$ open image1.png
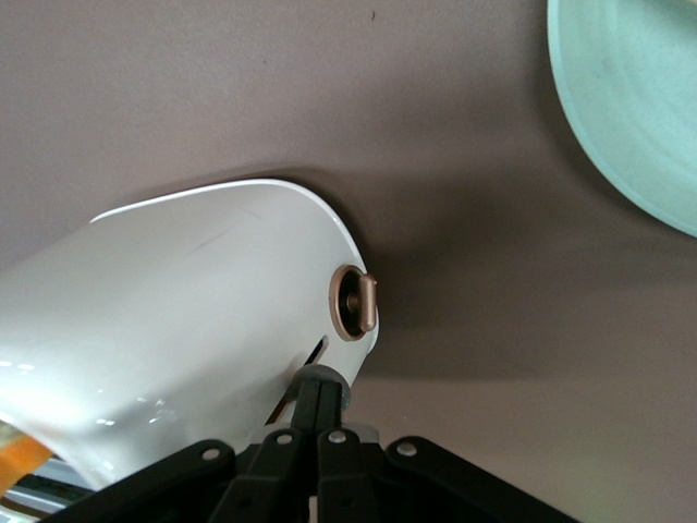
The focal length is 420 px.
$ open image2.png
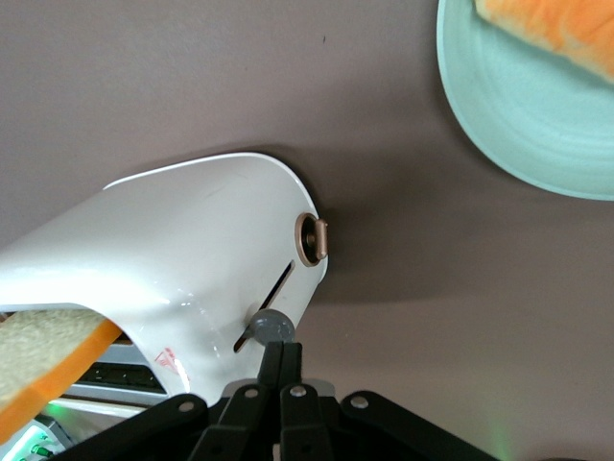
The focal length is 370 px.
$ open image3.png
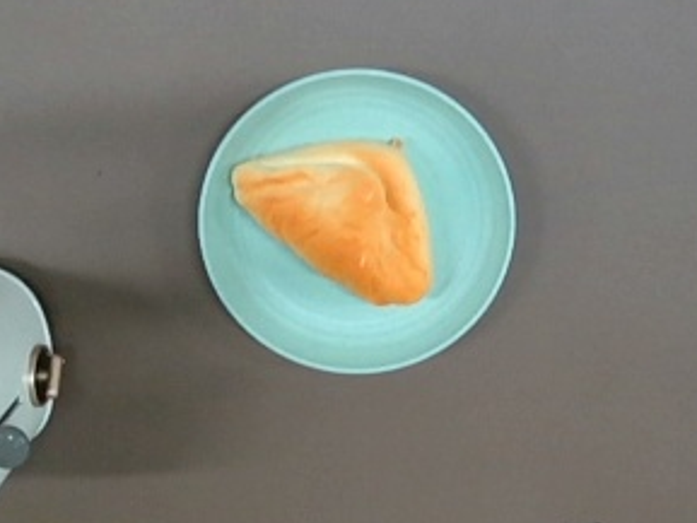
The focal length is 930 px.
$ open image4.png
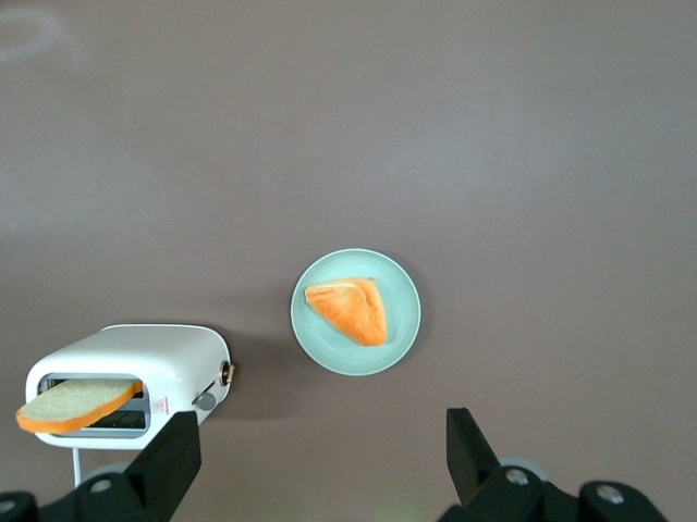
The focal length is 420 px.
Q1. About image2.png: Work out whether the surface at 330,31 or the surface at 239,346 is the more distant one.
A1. The surface at 330,31.

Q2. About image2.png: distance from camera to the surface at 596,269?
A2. Estimated at 10.3 in.

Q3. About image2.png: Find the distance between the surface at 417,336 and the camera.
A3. That's 13.6 in.

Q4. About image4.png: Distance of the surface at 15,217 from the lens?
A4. 27.2 in.

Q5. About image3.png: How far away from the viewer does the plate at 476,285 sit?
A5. The depth is 24.2 in.

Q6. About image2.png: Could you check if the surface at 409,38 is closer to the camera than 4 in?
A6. No

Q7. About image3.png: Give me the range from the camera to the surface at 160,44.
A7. It's 22.8 in away.

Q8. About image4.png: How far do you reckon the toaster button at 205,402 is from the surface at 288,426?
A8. The distance is about 7.3 in.

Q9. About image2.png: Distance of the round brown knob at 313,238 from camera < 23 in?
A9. Yes

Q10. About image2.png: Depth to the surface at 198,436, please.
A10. 3.6 in, roughly.

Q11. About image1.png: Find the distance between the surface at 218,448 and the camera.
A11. Its depth is about 4.2 in.

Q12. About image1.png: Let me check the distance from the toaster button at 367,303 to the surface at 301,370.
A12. roughly 2.3 in

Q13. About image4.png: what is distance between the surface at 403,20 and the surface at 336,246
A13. They're about 13.9 in apart.

